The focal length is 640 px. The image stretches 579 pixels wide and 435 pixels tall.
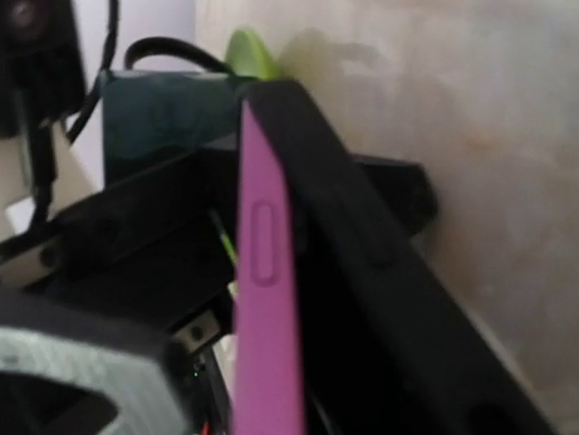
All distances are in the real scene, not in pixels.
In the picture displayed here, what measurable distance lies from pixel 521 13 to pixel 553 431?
96 millimetres

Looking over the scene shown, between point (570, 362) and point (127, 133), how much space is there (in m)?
0.214

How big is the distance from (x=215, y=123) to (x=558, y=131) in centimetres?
19.5

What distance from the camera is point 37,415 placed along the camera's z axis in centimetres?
14.5

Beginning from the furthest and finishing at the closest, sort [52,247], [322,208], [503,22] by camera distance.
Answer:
[52,247] > [503,22] > [322,208]

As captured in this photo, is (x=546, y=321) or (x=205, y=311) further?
(x=205, y=311)

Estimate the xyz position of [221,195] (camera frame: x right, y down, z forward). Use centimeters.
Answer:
(-2.2, -0.7, 21.1)

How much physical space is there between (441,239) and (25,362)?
0.110 metres

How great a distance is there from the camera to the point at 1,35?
6.08 inches

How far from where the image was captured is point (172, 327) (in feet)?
0.680

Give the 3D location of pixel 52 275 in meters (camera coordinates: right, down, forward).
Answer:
(-0.070, 0.017, 0.181)

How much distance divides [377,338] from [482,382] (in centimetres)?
1.4

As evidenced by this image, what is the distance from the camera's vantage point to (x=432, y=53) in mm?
170

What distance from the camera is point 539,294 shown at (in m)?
0.129

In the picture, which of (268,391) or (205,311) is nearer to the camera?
(268,391)

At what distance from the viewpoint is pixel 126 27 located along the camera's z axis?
0.683 m

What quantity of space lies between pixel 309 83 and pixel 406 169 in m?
0.123

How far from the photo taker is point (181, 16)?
0.697 metres

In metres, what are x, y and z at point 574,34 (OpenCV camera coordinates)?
(0.054, -0.035, 0.114)

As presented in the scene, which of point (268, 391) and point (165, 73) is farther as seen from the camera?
point (165, 73)

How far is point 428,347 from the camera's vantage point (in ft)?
0.242

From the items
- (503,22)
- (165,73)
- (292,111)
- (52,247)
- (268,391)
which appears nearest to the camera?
(268,391)

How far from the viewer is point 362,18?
0.216 meters
